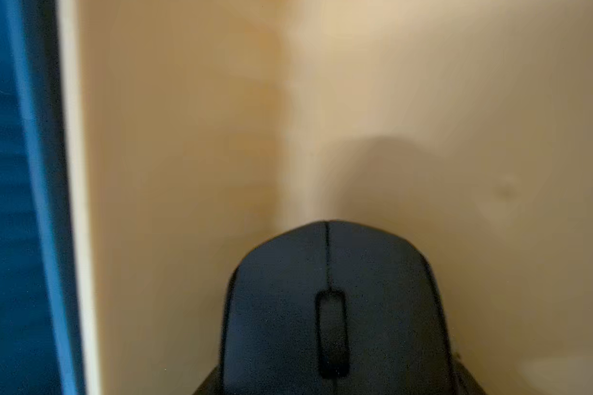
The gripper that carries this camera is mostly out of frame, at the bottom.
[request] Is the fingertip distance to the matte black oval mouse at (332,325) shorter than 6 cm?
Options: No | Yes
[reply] Yes
